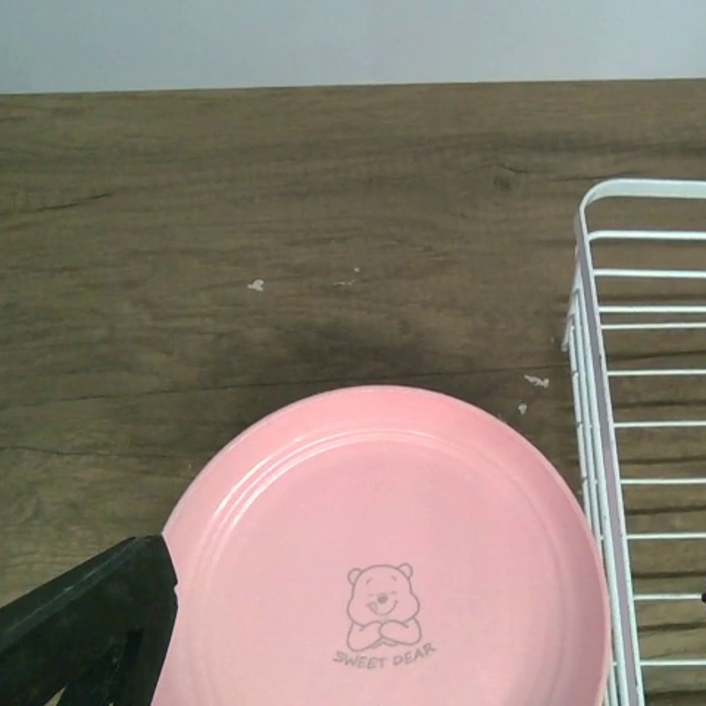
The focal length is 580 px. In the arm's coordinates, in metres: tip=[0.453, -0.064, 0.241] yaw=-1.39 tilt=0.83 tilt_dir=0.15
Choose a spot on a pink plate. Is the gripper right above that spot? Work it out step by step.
Pink plate: pixel (380, 547)
Going straight down, the gripper lands at: (426, 589)
Error right in the picture: about -0.022 m
Error up in the picture: about 0.018 m
Picture right, in the arm's axes = (cos(yaw), sin(yaw)) = (cos(-1.39), sin(-1.39)) = (0.180, -0.984)
Picture up, in the arm's axes = (-sin(yaw), cos(yaw)) = (0.984, 0.180)
Move = error right * picture right + error up * picture up = -0.022 * (0.180, -0.984) + 0.018 * (0.984, 0.180) = (0.014, 0.025) m
New position = tip + move = (0.453, -0.064) + (0.014, 0.025) = (0.467, -0.039) m
Distance to move = sqrt(0.014^2 + 0.025^2) = 0.029 m
Lined up (within 0.02 m)? 0.029 >= 0.02, so no
